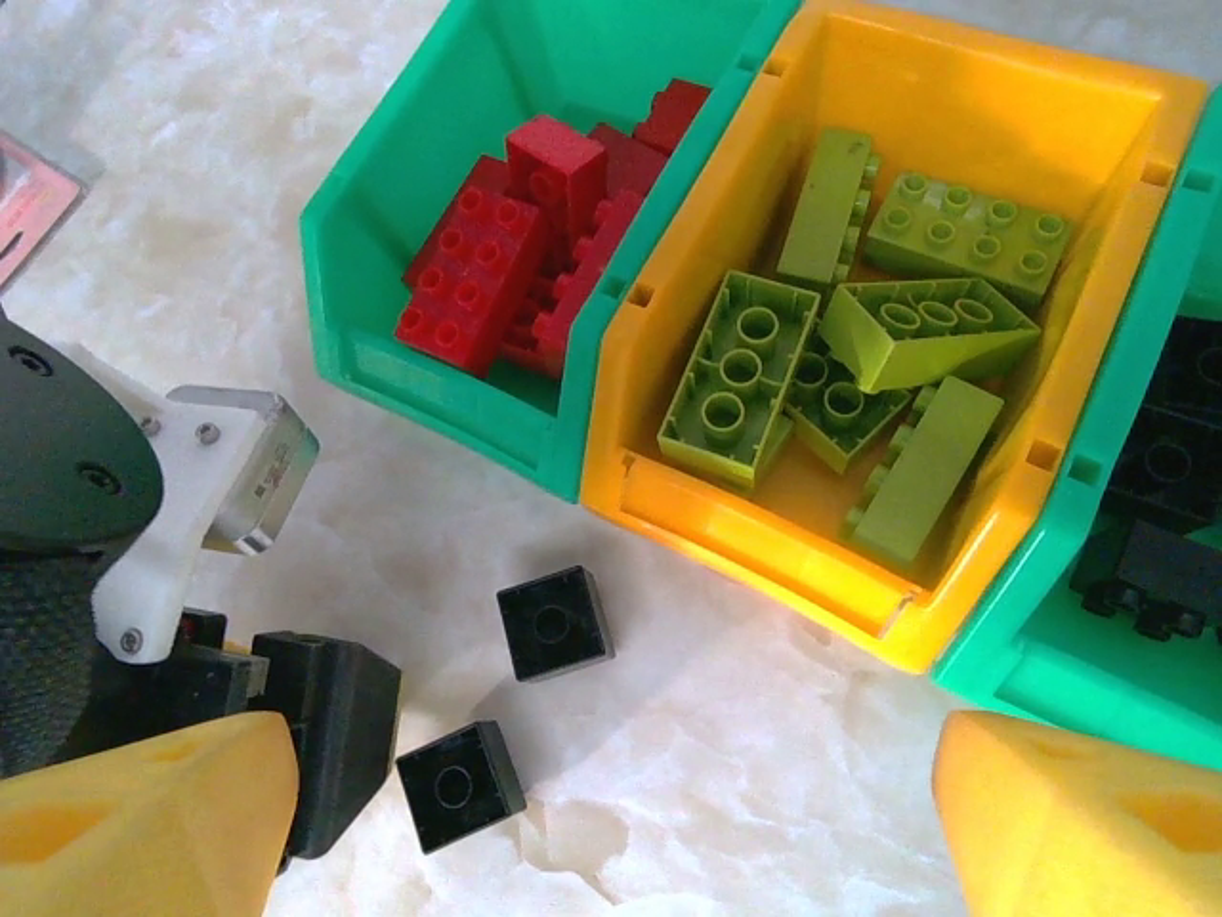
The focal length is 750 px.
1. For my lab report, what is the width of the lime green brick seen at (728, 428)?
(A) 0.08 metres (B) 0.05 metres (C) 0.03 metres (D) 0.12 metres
(C)
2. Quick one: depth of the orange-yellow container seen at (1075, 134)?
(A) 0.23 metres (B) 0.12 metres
(A)
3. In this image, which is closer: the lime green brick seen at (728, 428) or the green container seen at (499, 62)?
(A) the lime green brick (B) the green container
(A)
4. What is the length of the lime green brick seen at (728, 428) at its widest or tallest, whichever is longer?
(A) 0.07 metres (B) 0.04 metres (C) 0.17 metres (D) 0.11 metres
(A)
